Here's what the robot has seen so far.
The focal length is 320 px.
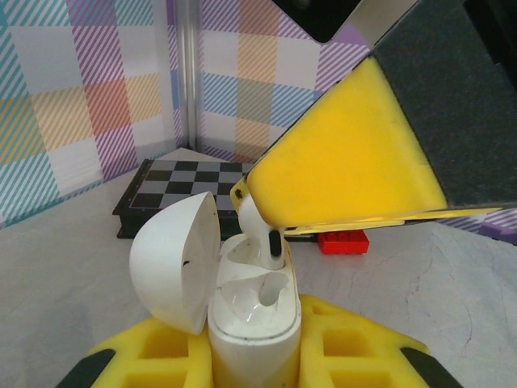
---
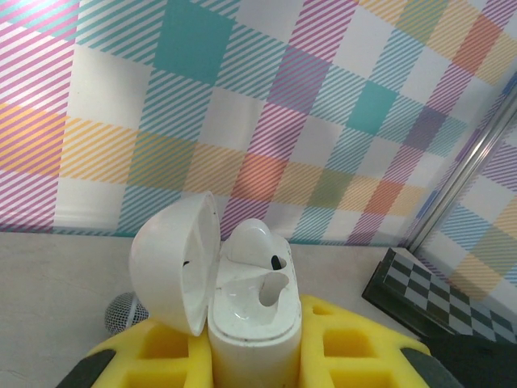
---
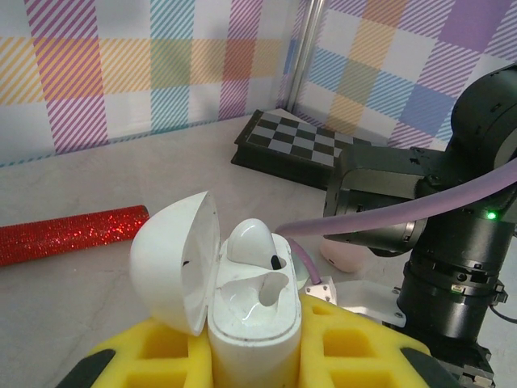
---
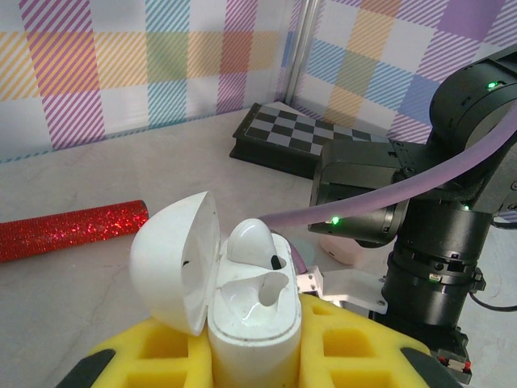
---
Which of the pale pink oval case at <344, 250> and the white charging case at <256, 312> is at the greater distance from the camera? the pale pink oval case
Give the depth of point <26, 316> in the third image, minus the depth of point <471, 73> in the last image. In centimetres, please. 9.4 centimetres
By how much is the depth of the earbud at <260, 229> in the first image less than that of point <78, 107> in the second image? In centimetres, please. 31.5 centimetres
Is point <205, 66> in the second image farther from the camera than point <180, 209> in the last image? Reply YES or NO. YES
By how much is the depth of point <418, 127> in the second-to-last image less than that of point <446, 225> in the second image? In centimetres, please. 13.7 centimetres
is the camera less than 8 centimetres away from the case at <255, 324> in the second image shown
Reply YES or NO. YES
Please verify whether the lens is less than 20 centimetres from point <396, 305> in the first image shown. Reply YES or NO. NO
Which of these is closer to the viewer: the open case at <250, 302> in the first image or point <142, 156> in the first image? the open case at <250, 302> in the first image
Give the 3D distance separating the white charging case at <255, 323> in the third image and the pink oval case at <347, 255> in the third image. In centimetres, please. 37.7 centimetres
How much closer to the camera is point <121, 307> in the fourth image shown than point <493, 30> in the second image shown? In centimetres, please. 29.7 centimetres
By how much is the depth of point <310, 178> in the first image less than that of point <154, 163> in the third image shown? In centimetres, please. 46.4 centimetres
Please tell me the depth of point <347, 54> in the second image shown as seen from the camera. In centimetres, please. 51.1 centimetres
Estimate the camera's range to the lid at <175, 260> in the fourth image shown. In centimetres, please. 5.9 centimetres
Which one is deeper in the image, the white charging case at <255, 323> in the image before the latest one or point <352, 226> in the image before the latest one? point <352, 226> in the image before the latest one
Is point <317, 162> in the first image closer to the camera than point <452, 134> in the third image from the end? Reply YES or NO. YES
